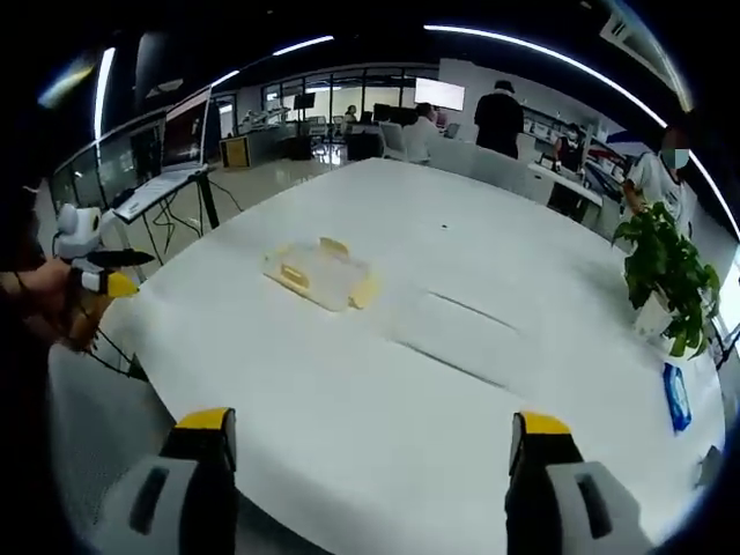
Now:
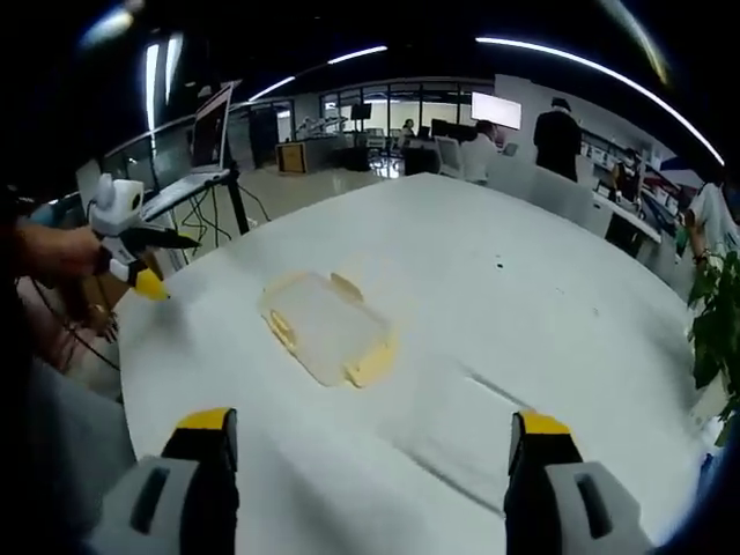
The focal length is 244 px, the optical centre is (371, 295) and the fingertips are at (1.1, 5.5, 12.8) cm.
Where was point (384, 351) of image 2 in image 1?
[368, 284]
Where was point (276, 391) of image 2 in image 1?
[297, 322]
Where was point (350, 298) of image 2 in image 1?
[337, 254]
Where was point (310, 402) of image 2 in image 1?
[326, 324]
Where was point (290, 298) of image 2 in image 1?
[294, 258]
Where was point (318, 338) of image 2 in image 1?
[323, 280]
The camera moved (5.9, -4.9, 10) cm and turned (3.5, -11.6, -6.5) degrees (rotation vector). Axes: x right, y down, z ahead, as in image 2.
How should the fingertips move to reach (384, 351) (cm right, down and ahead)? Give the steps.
In image 1: (368, 284)
Lens distortion: small
Corrected for the turn = (368, 284) rotated by (-3.5, 11.6, 6.5) degrees = (418, 301)
Parallax in y = 301 - 351 = -50 px
Pixels from centre = 301 - 295 = 6 px
Depth = (focal length * move down - pixels from centre * move ahead) / parallax = (244 * (-4.9) - 6 * 10) / (-50) = (-1195.6 - 60) / (-50) = -1255.6 / (-50) = 25.1 cm
Right of the camera = (x - centre x) * depth / focal length = (384 - 371) * 25.1 / 244 = 1.3 cm
Down from the camera = (y - centre y) * depth / focal length = (351 - 295) * 25.1 / 244 = 5.8 cm
From the fingertips = (right, down, depth) - fingertips = (1.3, 5.8, 25.1) - (1.1, 5.5, 12.8) = (0.2, 0.3, 12.3) cm
Is that point where the fingertips would close? no
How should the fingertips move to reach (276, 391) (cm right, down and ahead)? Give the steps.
In image 1: (297, 322)
Lens distortion: too large to triangulate
Depth ~ 21.9 cm
Right of the camera ~ -9.5 cm
Down from the camera ~ 9.7 cm
From the fingertips = (right, down, depth) - fingertips = (-9.5, 9.7, 21.9) - (1.1, 5.5, 12.8) = (-10.6, 4.2, 9.1) cm
Is that point where the fingertips would close? no
